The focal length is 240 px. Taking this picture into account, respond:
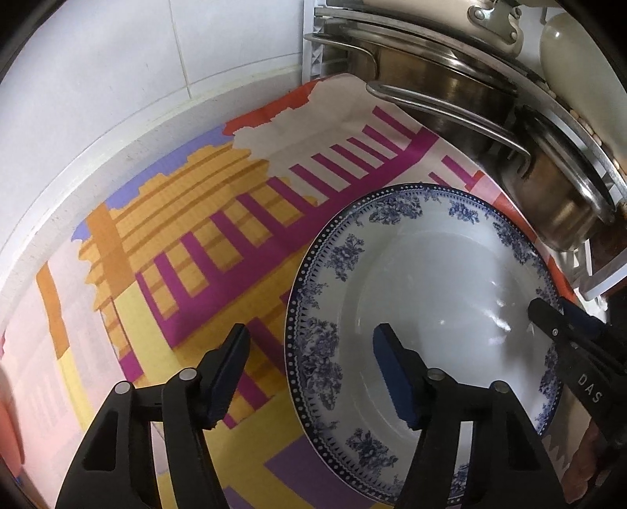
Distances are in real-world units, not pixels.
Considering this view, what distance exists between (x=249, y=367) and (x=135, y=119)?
0.211 metres

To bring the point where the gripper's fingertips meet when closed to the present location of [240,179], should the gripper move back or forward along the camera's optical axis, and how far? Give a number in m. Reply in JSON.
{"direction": "forward", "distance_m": 0.033}

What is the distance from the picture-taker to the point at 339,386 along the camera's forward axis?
0.098 metres

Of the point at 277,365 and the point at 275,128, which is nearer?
the point at 277,365

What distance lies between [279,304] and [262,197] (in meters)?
0.075

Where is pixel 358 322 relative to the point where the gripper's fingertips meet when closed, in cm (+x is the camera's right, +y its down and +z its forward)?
(2.4, -0.7, -1.7)

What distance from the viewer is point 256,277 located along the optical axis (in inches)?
5.13

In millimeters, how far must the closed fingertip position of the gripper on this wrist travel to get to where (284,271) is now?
35

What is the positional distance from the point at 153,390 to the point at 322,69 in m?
0.297

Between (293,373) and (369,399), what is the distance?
0.123 feet

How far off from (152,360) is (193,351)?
0.028 m

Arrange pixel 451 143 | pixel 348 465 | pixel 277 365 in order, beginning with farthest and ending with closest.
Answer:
pixel 451 143
pixel 277 365
pixel 348 465

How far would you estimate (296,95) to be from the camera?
20.7 centimetres

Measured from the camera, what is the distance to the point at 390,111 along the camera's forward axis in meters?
0.164

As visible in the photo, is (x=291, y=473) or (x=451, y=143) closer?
(x=291, y=473)

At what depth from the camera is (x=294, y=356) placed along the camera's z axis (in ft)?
0.331

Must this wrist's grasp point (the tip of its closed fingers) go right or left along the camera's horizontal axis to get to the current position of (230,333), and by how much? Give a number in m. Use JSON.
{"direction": "left", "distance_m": 0.035}

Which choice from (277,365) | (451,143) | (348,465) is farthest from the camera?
(451,143)

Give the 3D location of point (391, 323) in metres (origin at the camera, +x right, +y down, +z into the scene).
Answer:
(0.041, 0.030, 0.116)

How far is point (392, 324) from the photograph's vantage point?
0.116 m

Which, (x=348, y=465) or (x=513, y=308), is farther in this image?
(x=513, y=308)

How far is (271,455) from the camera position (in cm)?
8.8

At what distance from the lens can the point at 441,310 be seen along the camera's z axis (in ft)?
0.396

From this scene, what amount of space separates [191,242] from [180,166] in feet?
0.256

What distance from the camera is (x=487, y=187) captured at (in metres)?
0.163

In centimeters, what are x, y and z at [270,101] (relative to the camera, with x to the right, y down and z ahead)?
(-4.2, -17.2, 20.6)

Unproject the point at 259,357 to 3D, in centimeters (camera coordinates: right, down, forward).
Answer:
(-2.5, 4.5, 11.1)
